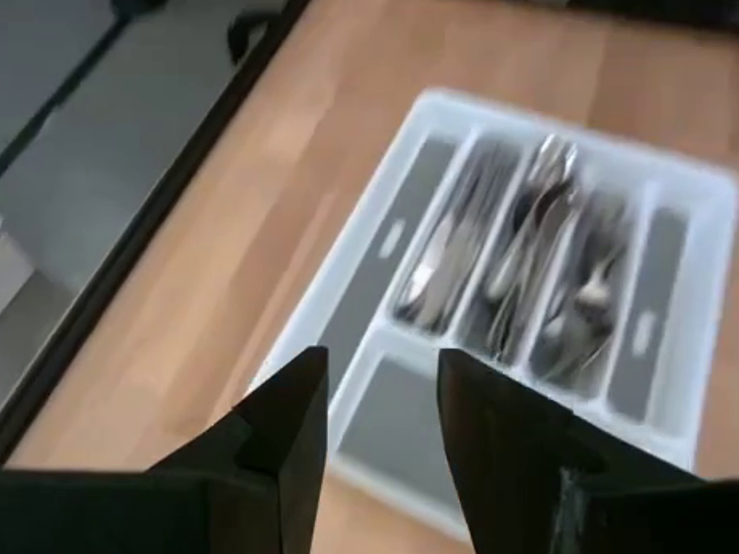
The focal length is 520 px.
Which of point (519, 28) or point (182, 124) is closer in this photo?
point (519, 28)

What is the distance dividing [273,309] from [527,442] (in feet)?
1.421

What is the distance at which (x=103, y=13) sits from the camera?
7.053ft

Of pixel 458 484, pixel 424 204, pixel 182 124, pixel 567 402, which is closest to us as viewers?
pixel 458 484

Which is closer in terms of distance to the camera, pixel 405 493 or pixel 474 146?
pixel 405 493

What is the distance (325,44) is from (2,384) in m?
1.297

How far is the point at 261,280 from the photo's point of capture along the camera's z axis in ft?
1.646

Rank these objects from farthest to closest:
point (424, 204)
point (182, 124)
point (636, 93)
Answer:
1. point (182, 124)
2. point (636, 93)
3. point (424, 204)

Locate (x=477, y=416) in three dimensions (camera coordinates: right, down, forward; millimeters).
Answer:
(17, 22, 84)

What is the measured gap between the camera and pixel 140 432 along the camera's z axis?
427 millimetres

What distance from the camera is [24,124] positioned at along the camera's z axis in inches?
71.63

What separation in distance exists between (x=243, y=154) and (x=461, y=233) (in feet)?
0.853

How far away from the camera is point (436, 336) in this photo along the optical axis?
45.9cm

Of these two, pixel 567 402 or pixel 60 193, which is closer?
pixel 567 402

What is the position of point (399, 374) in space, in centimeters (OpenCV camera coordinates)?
(2.4, 8.4, 45.1)

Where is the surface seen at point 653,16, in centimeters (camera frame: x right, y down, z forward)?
(35.1, -32.4, 68.2)

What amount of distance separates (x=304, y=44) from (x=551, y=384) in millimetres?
520

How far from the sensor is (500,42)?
674mm

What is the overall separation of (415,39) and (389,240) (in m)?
0.314

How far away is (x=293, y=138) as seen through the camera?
0.594 metres

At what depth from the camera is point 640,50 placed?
2.174 feet

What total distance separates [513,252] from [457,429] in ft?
1.351

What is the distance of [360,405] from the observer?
43.8cm
